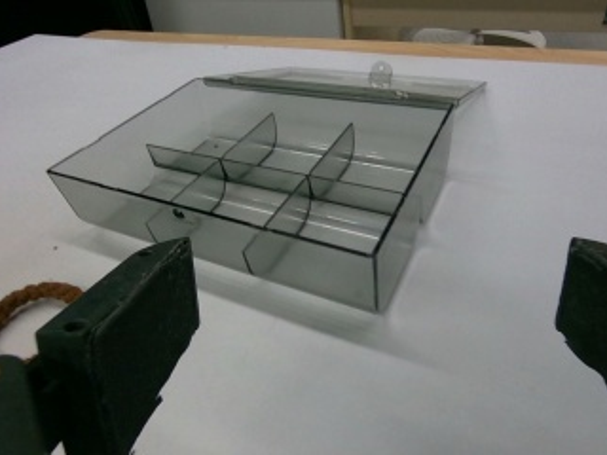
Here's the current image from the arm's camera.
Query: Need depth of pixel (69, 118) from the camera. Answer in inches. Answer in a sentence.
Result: That's 15.3 inches.
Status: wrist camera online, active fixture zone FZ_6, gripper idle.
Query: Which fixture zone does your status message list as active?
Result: FZ_6
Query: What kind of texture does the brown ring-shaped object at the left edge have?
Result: Braided, rope-like
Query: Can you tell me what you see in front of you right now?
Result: I see an open, see-through plastic box with dividers on a white table, with dark gripper fingers at the sides and part of a brown ring at the left.
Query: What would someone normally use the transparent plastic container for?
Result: It is normally used for storing and sorting small items.
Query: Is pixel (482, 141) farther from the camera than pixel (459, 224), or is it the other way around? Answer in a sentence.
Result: Pixel (482, 141), it's more distant.
